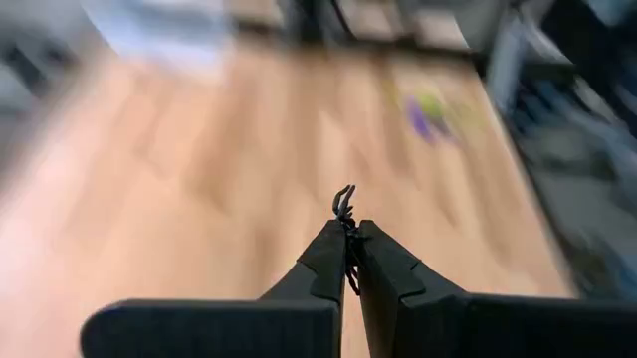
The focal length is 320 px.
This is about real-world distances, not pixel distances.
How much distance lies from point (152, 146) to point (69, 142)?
10.6 cm

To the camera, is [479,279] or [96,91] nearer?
[479,279]

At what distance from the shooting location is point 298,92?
54.5 cm

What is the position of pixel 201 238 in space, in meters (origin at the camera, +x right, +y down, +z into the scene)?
(-0.139, 0.066, 0.375)

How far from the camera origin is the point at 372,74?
60.6 centimetres

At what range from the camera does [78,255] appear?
0.343m

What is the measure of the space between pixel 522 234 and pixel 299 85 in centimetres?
41.2

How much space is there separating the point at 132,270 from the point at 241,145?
8.26 inches

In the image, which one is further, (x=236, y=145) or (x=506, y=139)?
(x=506, y=139)

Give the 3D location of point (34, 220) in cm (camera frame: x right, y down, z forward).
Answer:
(-32.2, 4.3, 35.9)

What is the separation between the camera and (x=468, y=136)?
0.542 metres

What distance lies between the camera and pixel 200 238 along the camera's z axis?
375mm

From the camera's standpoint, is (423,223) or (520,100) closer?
(423,223)

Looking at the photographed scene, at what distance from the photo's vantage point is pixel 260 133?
481 mm

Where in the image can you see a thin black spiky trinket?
[344, 207]

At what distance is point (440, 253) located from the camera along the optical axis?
1.334 feet

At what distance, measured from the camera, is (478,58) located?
0.648m

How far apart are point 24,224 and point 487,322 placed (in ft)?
1.549
